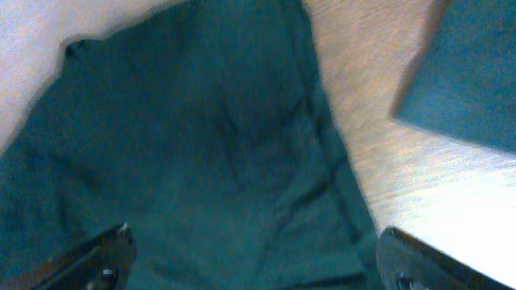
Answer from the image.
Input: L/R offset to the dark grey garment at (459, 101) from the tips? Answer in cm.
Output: 11.7 cm to the right
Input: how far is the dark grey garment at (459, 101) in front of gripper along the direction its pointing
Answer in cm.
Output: 7.5 cm
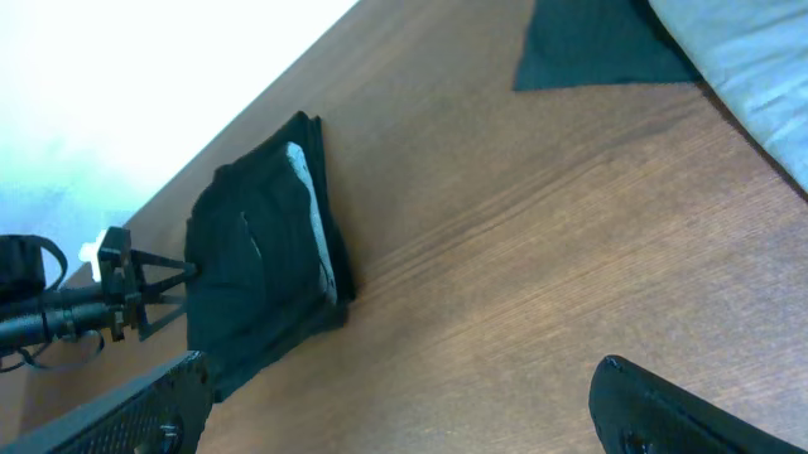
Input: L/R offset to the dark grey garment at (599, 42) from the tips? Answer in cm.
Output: 17.4 cm to the right
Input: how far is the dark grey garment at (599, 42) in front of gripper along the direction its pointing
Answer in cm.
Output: 32.6 cm
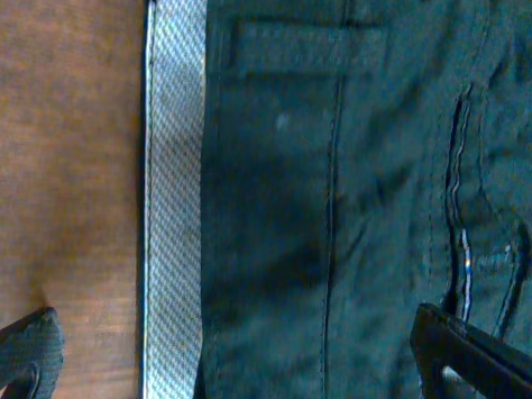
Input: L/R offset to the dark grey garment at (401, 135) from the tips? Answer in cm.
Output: 6.9 cm to the right
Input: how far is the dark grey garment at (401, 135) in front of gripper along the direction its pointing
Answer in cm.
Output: 7.9 cm
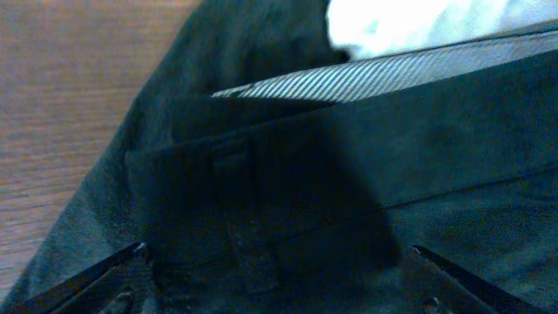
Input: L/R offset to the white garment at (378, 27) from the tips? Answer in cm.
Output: 4.9 cm to the right
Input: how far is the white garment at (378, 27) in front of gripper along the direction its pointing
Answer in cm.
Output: 7.7 cm
